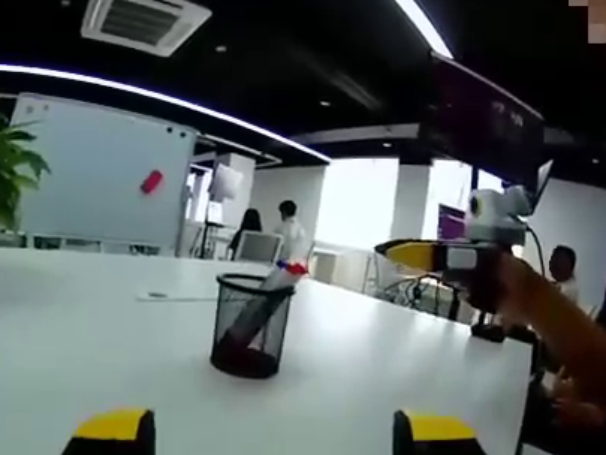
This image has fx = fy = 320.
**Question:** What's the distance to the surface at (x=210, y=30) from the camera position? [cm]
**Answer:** Its depth is about 253.7 centimeters.

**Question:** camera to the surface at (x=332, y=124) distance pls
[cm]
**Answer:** I'd say 494.2 centimeters.

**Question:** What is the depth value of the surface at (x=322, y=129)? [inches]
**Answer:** Maybe 203.5 inches.

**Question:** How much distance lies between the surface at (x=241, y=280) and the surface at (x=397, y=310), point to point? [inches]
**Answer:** That's roughly 24.7 inches.

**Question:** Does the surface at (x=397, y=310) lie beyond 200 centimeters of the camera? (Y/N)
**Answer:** N

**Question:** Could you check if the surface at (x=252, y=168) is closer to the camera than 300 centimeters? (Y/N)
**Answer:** N

